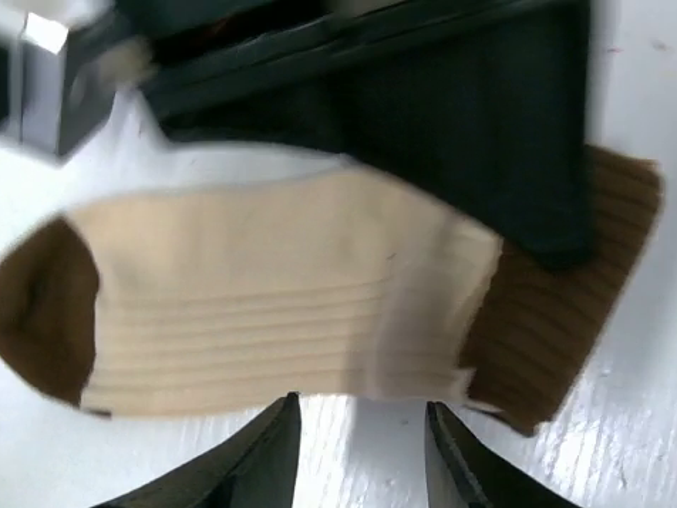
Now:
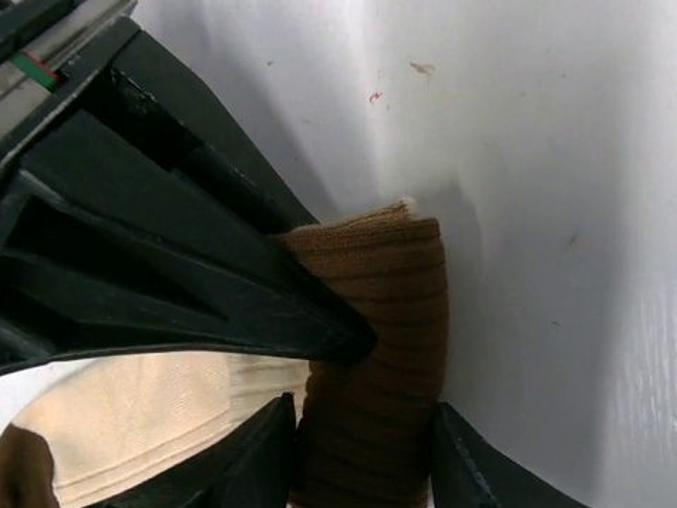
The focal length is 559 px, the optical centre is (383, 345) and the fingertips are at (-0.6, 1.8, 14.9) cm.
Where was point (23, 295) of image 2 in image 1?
[352, 84]
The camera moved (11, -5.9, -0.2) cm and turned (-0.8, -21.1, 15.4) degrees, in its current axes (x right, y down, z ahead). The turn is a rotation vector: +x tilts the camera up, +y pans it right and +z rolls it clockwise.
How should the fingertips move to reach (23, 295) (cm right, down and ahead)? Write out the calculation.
Same point in image 1: (352, 84)
Lens distortion: small
Without the rotation = (352, 84) rotated by (0.8, 21.1, -15.4) degrees = (488, 58)
Shift in x = 488 - 23 = 465 px
Pixels from centre = 488 - 383 = 105 px
Depth = (focal length * move right - pixels from centre * move ahead) / shift = (559 * 11 - 105 * (-0.2)) / 465 = (6149 - (-21)) / 465 = 6170 / 465 = 13.3 cm
Right of the camera = (x - centre x) * depth / focal length = (23 - 383) * 13.3 / 559 = -8.6 cm
Down from the camera = (y - centre y) * depth / focal length = (295 - 345) * 13.3 / 559 = -1.2 cm
Offset = (right, down, depth) - fingertips = (-8.6, -1.2, 13.3) - (-0.6, 1.8, 14.9) = (-8.0, -3.0, -1.6) cm
Would closing now pinch that exact spot? no
